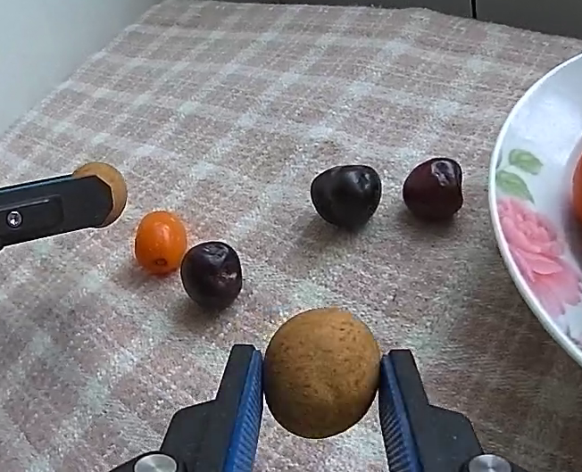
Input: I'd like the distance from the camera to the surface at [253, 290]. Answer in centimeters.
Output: 21.4 cm
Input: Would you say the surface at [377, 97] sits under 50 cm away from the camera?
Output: Yep
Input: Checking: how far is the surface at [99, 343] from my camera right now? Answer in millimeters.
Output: 215 mm
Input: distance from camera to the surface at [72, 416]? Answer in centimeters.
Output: 19.5 cm
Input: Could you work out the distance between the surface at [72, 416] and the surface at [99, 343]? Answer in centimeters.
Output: 3.3 cm
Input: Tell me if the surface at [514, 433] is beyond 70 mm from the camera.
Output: Yep
